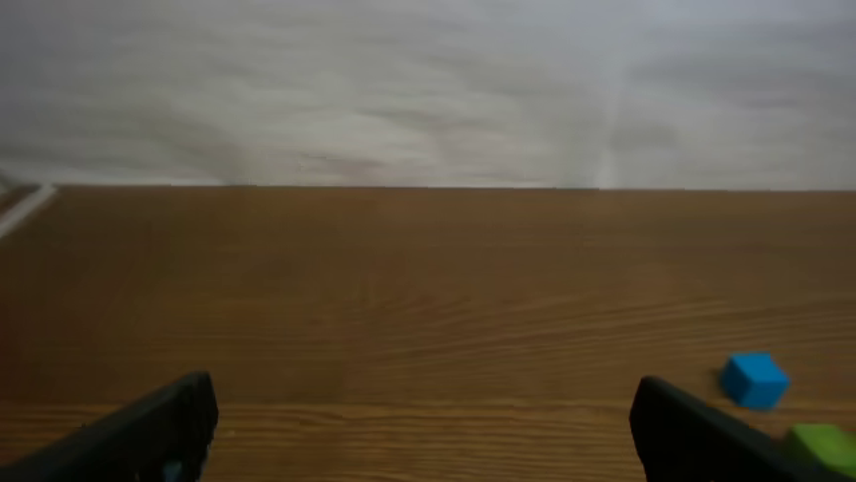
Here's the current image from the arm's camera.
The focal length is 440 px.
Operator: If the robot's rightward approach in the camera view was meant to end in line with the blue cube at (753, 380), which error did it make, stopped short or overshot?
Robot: Stopped short
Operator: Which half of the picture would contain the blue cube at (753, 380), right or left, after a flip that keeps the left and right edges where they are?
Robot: Right
